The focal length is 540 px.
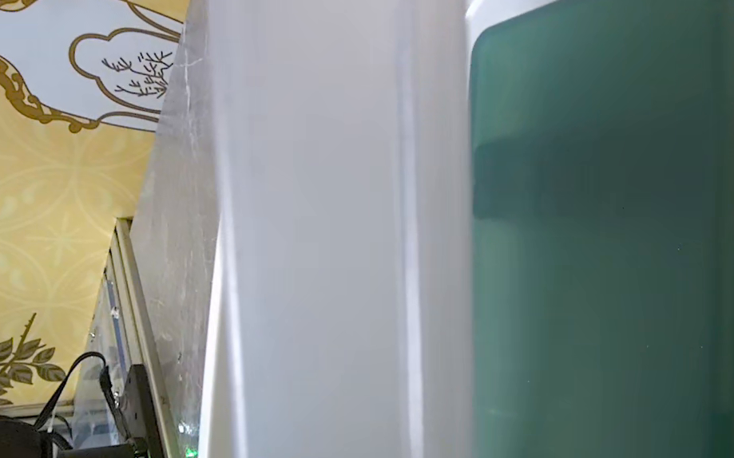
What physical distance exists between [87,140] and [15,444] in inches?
12.84

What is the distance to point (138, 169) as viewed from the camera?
0.627m

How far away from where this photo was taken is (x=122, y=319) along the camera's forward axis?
22.66 inches

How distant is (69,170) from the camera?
1.916ft

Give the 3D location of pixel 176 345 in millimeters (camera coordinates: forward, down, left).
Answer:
(437, 88, 154)

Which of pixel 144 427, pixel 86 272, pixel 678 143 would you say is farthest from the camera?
pixel 86 272

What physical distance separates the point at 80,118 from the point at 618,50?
589 millimetres

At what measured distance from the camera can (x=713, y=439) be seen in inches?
4.24

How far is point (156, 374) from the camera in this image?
47.5 centimetres

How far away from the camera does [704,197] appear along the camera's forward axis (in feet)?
0.370

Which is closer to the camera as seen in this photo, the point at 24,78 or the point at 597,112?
the point at 597,112

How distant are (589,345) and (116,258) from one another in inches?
23.74

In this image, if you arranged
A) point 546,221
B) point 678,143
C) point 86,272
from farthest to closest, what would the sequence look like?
point 86,272
point 546,221
point 678,143

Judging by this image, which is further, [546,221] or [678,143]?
[546,221]

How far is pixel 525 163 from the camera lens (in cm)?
14.9

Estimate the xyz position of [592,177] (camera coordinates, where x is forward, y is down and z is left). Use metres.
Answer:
(0.132, -0.012, -0.055)

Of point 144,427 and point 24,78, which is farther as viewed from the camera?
point 24,78

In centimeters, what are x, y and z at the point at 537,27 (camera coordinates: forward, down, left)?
(14.9, -5.2, -4.7)

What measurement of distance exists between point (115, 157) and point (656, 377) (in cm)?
61.6

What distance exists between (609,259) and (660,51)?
0.046 m

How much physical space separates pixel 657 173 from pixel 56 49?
1.943ft

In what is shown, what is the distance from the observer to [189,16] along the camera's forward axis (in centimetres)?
51.5

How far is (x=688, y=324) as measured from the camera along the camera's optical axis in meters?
0.113
